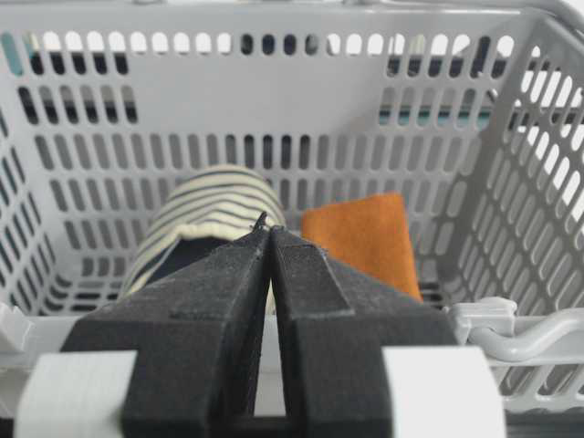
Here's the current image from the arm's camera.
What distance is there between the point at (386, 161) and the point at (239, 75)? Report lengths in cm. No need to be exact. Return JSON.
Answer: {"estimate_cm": 15}
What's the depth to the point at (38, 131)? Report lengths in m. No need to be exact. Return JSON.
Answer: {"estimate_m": 0.47}
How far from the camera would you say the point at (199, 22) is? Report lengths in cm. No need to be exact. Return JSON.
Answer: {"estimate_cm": 40}
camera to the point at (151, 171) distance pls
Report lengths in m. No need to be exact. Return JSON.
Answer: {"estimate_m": 0.50}
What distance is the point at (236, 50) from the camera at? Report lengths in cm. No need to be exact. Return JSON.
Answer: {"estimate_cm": 42}
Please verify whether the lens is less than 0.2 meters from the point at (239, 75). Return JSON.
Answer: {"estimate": false}
